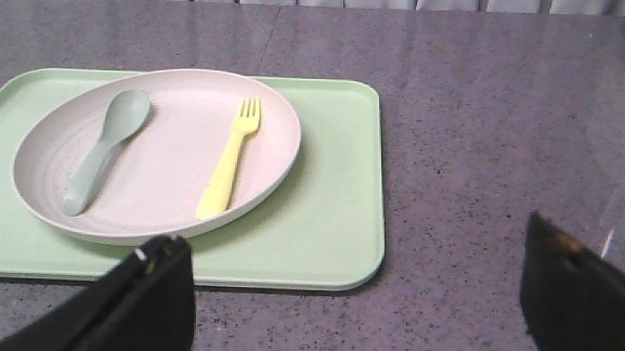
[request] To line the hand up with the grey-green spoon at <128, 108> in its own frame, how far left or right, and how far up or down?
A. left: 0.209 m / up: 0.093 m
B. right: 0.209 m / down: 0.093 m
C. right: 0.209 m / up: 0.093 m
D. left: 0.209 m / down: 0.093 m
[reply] D.
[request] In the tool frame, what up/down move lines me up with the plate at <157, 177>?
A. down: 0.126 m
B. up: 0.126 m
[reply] A.
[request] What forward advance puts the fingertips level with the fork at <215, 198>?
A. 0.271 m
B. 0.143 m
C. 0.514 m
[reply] A.
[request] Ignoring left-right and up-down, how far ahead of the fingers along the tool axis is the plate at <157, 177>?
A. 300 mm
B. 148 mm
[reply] A.
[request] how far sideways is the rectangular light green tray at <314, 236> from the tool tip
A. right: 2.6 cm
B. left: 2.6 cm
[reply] B.
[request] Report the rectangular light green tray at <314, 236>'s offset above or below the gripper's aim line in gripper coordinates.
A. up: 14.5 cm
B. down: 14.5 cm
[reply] B.
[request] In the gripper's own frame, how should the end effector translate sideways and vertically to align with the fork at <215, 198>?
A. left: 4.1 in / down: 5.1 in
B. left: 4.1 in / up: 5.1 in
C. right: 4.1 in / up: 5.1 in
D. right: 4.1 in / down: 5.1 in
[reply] A.
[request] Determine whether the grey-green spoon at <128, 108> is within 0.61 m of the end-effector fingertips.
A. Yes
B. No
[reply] A.
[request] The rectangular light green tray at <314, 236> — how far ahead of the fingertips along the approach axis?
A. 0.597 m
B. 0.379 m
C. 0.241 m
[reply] C.
